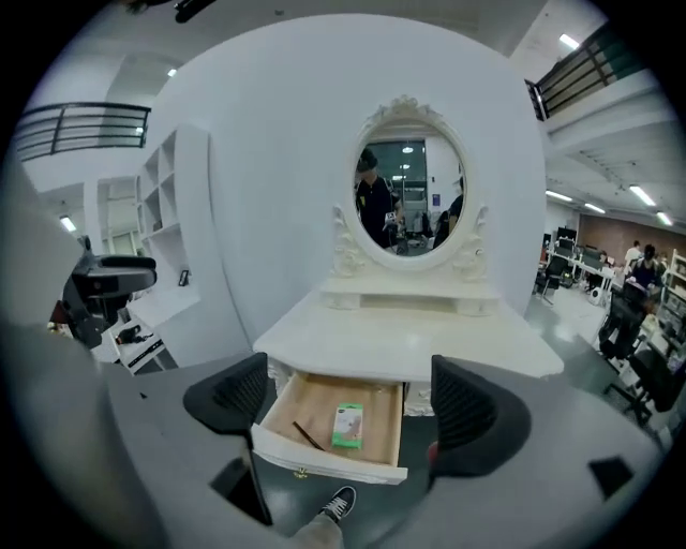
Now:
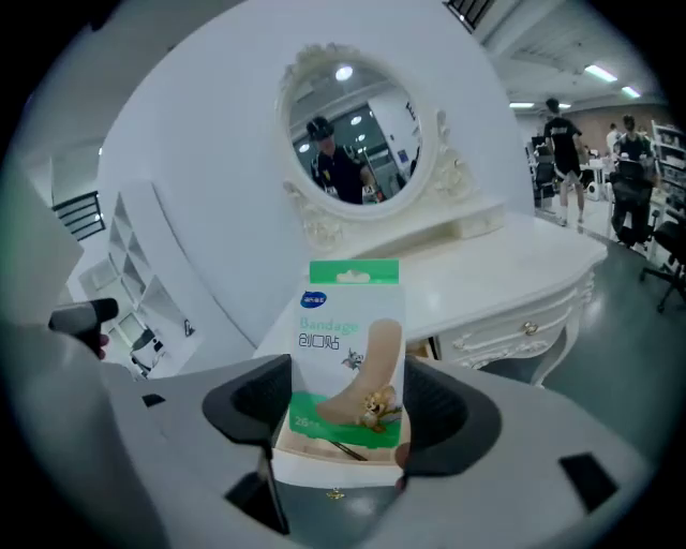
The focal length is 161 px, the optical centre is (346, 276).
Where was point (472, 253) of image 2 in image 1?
[459, 329]
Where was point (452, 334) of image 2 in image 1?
[421, 385]
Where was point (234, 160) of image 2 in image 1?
[297, 162]
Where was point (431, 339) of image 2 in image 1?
[404, 383]
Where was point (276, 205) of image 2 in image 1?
[318, 219]
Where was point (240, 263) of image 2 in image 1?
[263, 250]
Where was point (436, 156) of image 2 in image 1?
[464, 240]
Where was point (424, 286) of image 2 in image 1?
[413, 342]
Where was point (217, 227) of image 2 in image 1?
[255, 210]
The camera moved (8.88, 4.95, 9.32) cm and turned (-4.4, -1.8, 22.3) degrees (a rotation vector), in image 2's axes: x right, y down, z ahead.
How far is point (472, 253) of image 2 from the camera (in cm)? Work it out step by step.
Match in image 1: (459, 329)
Lens distortion: too large to triangulate
Depth ≈ 40.1 cm
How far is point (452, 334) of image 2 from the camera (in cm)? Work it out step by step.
Match in image 1: (421, 385)
Lens distortion: too large to triangulate
Depth ≈ 30.4 cm
